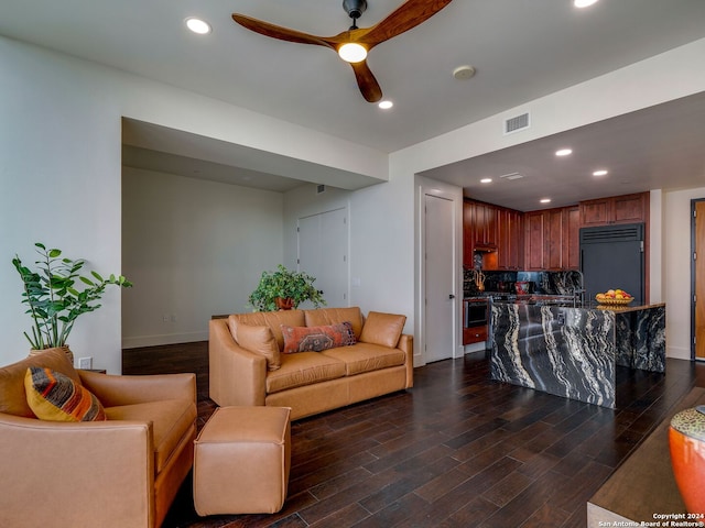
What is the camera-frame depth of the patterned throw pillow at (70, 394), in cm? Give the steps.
Opposite edges: (26, 401), (101, 404)
Physical size parallel to the image plane ≈ 34.0 cm
Apparent size = sqrt((101 - 26)^2 + (404 - 401)^2) = 75 px
Focal length ≈ 360 px
Depth = focal length * physical size / apparent size = 360 * 34.0 / 75 = 163.2 cm
